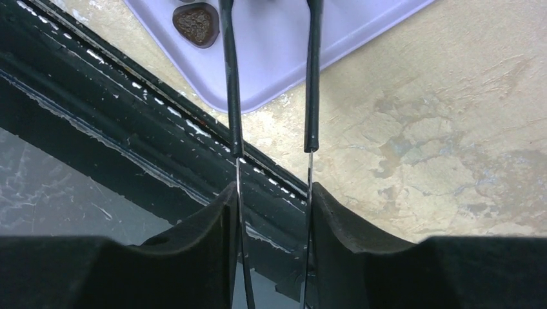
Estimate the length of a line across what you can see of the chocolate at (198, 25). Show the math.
True span ≈ 3.1 cm
Opposite edges: (174, 25), (218, 25)
Span in pixels = 218 - 174 = 44 px
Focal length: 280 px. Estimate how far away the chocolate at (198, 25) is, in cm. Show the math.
Depth = focal length · true span / span in pixels = 280 · 3.1 / 44 = 19.7 cm
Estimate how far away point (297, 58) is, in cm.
21.8
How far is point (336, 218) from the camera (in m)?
0.09
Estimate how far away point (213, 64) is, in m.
0.22
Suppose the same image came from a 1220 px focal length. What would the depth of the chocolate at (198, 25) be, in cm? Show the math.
Depth = focal length · true span / span in pixels = 1220 · 3.1 / 44 = 86.0 cm
